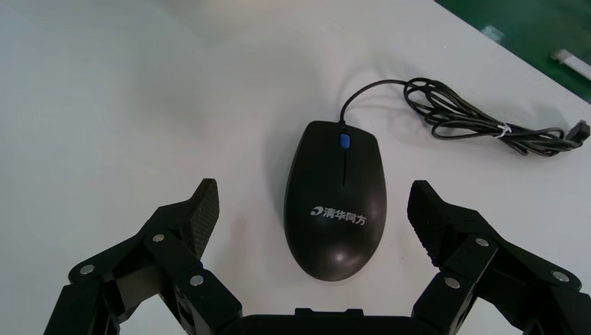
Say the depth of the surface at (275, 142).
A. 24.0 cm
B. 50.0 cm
A

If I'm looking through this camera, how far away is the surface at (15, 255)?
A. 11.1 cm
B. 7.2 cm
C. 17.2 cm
C

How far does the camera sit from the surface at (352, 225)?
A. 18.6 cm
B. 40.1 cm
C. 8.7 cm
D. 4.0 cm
A

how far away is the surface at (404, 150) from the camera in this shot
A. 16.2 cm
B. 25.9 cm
B

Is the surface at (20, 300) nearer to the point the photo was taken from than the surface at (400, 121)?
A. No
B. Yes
B

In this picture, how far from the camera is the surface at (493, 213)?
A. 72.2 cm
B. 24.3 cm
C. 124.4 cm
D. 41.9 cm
B

